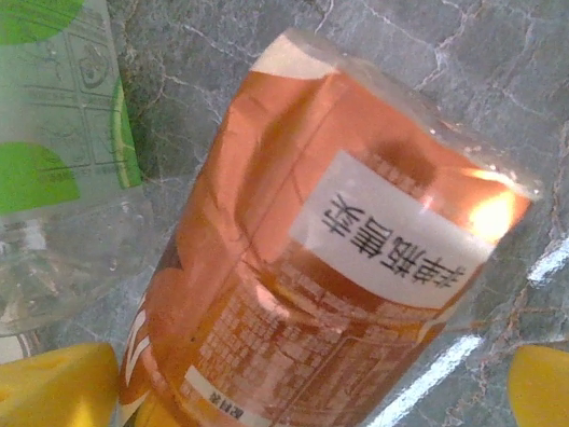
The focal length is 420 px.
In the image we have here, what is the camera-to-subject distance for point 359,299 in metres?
0.060

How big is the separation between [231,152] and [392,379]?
4.6 cm

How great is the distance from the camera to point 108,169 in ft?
0.340

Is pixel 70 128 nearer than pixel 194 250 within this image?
No

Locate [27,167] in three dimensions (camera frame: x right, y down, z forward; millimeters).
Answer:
(-50, -9, 85)

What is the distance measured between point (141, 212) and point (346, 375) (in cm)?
7.4

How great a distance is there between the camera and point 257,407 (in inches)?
2.70

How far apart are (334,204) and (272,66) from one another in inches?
0.92

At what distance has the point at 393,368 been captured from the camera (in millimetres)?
68

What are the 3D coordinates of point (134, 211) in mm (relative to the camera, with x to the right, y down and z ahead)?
(-39, 0, 112)

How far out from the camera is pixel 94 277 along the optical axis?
9.6 centimetres

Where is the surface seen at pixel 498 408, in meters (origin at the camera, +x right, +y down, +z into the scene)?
(0.064, 0.058, 0.122)

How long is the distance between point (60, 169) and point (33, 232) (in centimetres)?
1.4

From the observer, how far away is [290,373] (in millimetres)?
65

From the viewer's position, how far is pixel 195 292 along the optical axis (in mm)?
69

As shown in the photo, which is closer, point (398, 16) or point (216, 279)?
point (216, 279)

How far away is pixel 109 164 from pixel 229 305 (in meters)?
0.057

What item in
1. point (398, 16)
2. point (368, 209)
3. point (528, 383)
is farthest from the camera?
point (398, 16)

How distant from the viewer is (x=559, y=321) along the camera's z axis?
4.46 inches

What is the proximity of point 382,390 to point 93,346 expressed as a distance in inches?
2.32

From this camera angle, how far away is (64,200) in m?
0.090

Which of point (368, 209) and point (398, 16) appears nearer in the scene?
point (368, 209)

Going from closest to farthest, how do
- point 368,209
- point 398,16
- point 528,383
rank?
point 368,209, point 528,383, point 398,16
